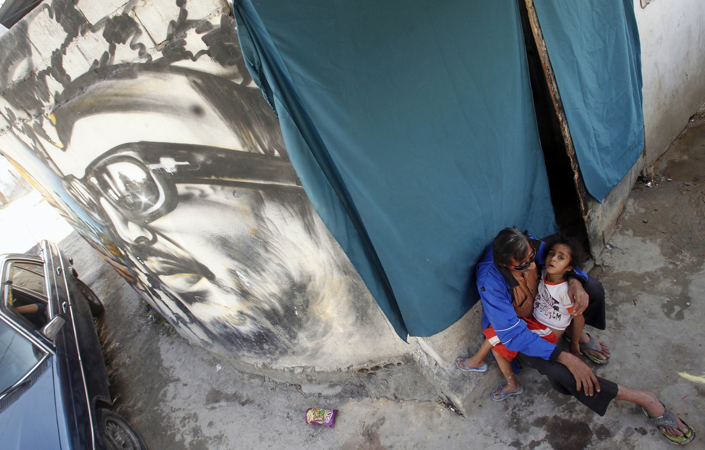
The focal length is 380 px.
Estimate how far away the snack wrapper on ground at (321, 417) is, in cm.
297.3
